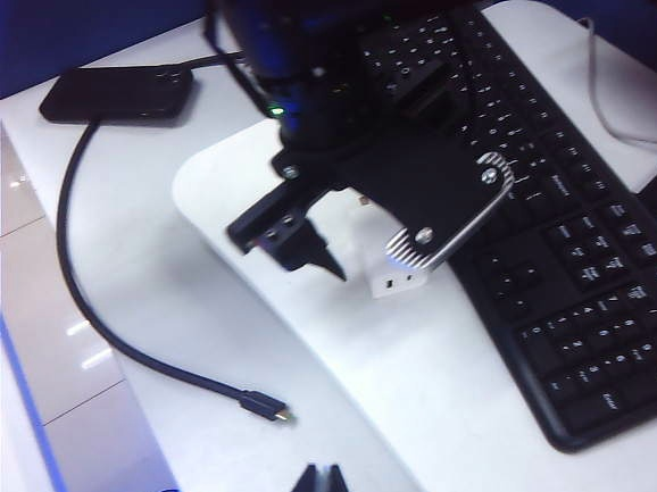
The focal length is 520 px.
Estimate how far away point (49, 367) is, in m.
1.36
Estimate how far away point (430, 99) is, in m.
0.31
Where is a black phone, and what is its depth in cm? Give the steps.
Pixel: (119, 93)
Edge pixels: (45, 96), (190, 90)
Size in pixels = √((190 - 45)² + (96 - 90)²) = 145 px
Actual size ≈ 16.2 cm
Depth = focal length × actual size / size in pixels = 520 × 16.2 / 145 = 58.1 cm
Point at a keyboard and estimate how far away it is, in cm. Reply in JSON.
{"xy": [607, 330], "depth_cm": 35.1}
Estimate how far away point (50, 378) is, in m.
1.35
